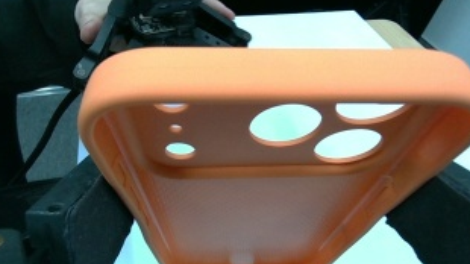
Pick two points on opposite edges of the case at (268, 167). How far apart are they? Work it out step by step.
Physical size ≈ 7.0 cm
Edges: (99, 167), (443, 167)
Size in the image = 443 - 99 = 344 px
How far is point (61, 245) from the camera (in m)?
0.064
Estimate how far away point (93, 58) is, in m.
0.224
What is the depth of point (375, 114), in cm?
44.5
